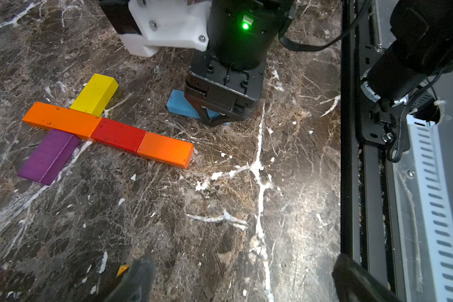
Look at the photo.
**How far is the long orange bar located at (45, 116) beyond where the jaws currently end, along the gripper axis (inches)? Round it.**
6 in

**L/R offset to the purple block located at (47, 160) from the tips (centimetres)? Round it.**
22 cm to the left

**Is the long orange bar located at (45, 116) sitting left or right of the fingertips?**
left

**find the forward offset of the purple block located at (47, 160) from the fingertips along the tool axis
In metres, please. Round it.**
0.12 m

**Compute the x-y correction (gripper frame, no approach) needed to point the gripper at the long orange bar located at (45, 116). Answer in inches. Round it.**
10 in to the left, 1 in up

